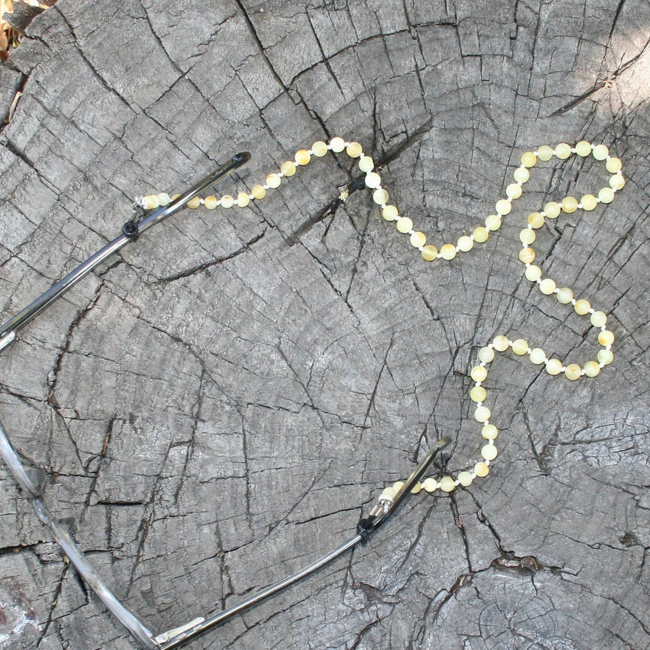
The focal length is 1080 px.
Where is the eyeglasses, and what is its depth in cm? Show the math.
Location: (35, 475)
Opposite edges: (39, 295), (249, 605)
Size in pixels = sqrt((249 - 39)^2 + (605 - 295)^2) = 374 px
Real size ≈ 14.6 cm
Depth = focal length * real size / size in pixels = 1080 * 14.6 / 374 = 42.2 cm
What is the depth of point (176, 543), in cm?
43.0
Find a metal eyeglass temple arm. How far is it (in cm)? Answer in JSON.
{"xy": [328, 558], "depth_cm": 42.7}
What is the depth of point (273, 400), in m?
0.440
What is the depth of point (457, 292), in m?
0.448
